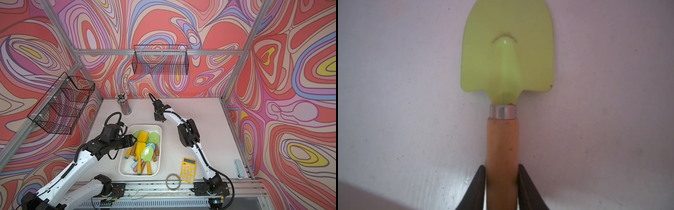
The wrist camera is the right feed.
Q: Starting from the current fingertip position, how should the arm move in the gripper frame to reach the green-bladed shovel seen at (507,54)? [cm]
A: right by 0.4 cm, up by 8.1 cm, forward by 2.3 cm
